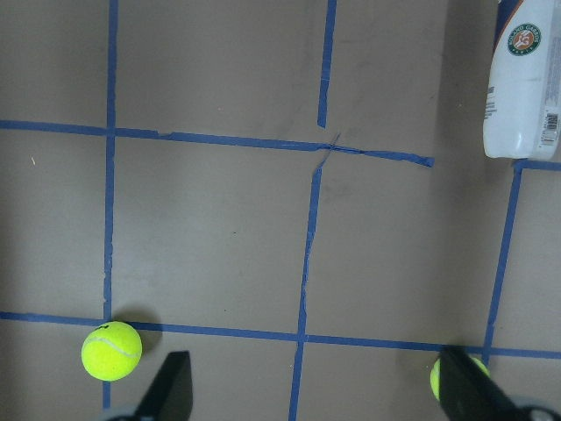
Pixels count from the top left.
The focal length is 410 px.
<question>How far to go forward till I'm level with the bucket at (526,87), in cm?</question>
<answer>Ignoring sideways offset, the bucket at (526,87) is ahead of the fingertips along the approach axis by 26.0 cm.</answer>
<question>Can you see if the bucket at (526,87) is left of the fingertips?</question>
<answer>no</answer>
